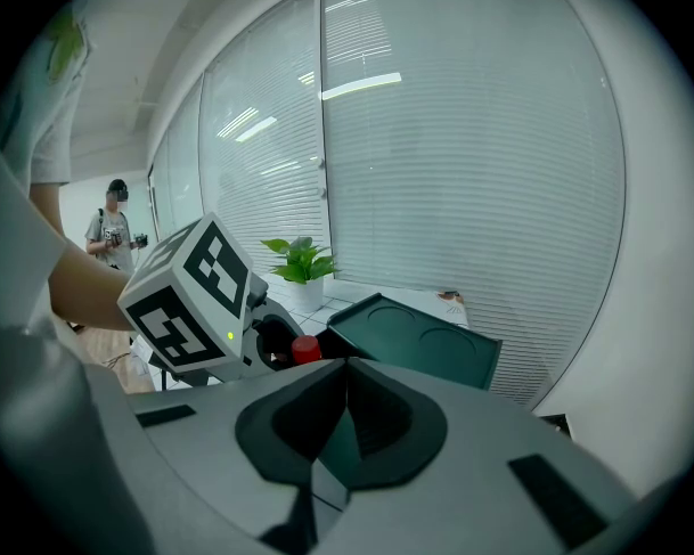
(1) Pick the nearer of the spot at (220,328) and the spot at (247,369).
Solution: The spot at (220,328), it seems.
(2) In this picture, how far from the camera is the spot at (377,205)?
Solution: The depth is 0.536 meters.
(3) Tell me how far into the scene the spot at (190,336) sits, measured from the camera.
Solution: Roughly 0.073 meters.
(4) What distance separates the spot at (190,336) from the spot at (220,328)?
Solution: Around 0.019 meters, point to point.
(5) depth of the spot at (365,323)
Solution: I'd say 0.294 meters.
